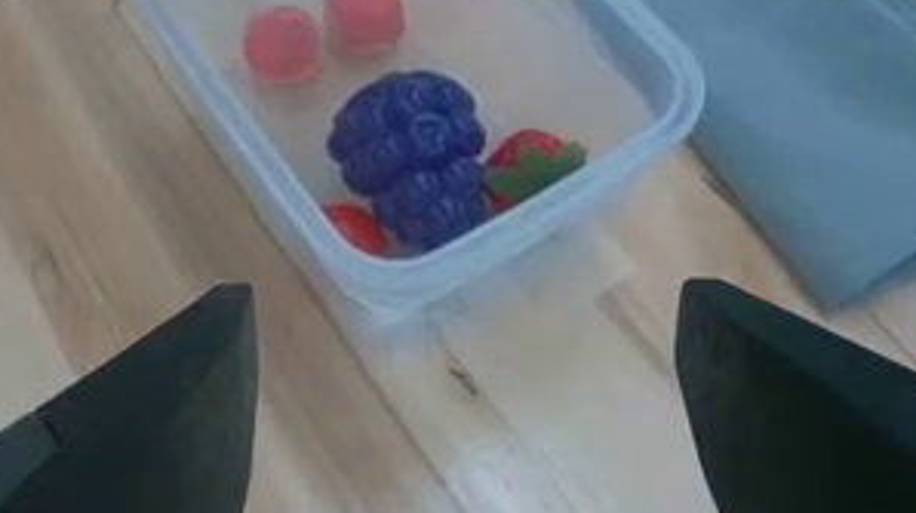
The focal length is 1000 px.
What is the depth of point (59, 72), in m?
0.385
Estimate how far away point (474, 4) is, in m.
0.408
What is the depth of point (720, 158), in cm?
35.7
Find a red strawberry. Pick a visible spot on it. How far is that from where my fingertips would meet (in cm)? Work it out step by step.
Where the fingertips would meet: at (475, 318), depth ~ 10.9 cm
Red strawberry: at (533, 158), depth ~ 32.4 cm
Ahead = object depth - fingertip depth = 32.4 - 10.9 = 21.5 cm
Right of the fingertips ~ 4.0 cm
Down from the fingertips ~ -1.5 cm
Total distance = sqrt(ahead**2 + right**2 + down**2) = sqrt(21.5**2 + 4.0**2 + (-1.5)**2) = 21.9 cm
